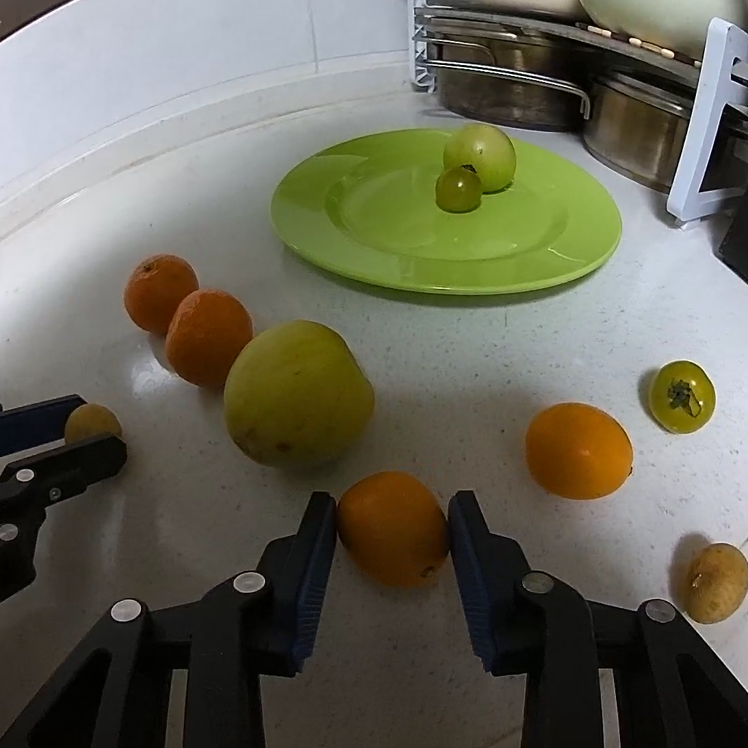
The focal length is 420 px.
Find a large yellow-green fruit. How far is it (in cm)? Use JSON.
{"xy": [300, 398], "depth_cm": 12.1}
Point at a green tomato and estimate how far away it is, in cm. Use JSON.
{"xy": [680, 395], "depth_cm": 13.6}
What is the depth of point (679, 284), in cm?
21.1
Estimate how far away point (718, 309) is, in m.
0.20
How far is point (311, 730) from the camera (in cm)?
9.5
